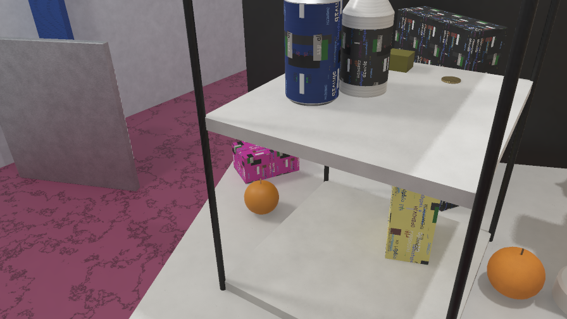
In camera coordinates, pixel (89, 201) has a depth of 239 cm.
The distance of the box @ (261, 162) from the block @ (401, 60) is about 36 cm.
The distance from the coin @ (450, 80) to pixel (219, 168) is 218 cm.
